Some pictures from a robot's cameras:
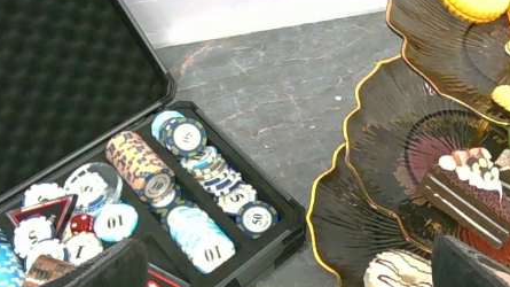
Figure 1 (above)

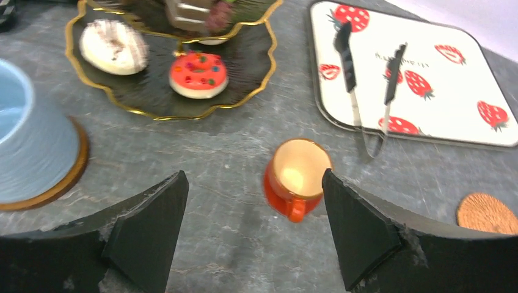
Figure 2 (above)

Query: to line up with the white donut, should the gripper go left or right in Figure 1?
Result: Right
